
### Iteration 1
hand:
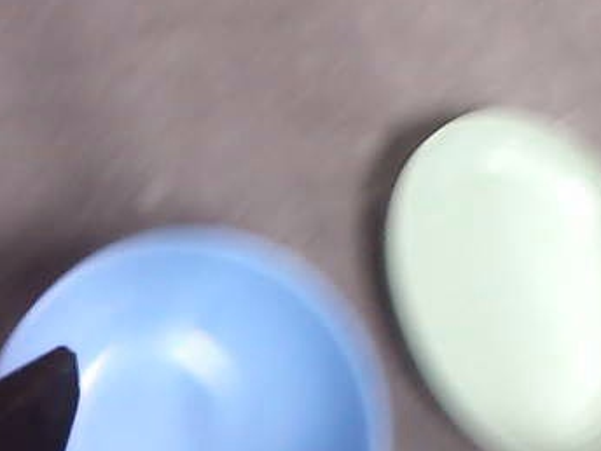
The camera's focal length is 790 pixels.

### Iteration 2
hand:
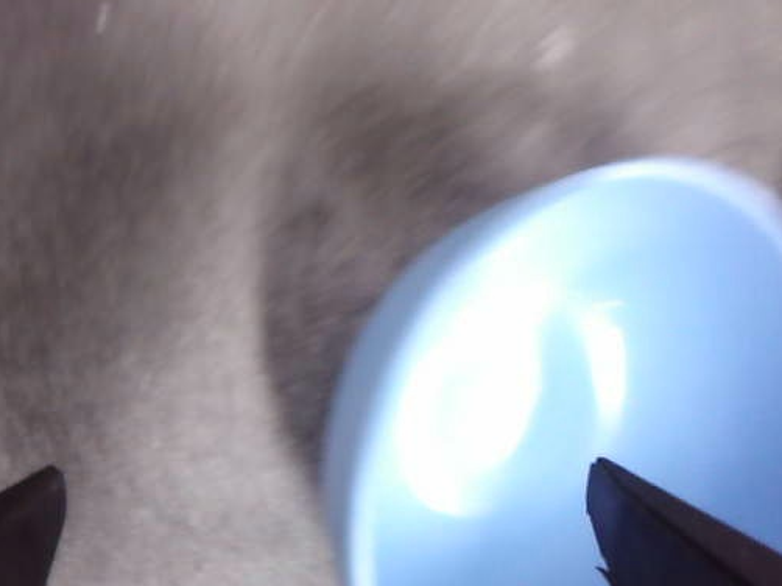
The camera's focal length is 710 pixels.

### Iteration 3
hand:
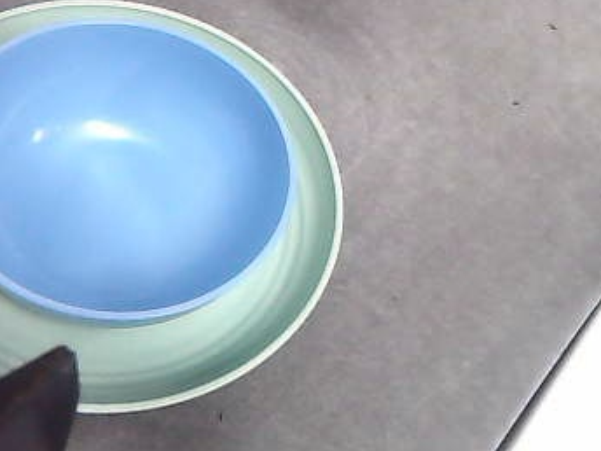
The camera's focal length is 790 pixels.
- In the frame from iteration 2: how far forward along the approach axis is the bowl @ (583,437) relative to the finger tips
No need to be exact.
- Around 0.07m
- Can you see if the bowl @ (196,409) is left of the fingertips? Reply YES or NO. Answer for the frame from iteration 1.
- YES
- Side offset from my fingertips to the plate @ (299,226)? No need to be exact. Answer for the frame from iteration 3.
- Left 0.04m
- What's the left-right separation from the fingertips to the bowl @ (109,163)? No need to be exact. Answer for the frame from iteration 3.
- Left 0.12m
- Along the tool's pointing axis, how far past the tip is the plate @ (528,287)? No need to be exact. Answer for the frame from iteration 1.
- Around 0.28m
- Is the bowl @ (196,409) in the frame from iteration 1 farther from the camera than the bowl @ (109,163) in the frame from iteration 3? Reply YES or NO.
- NO
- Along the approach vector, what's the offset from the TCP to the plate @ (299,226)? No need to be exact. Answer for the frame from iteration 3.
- Around 0.24m
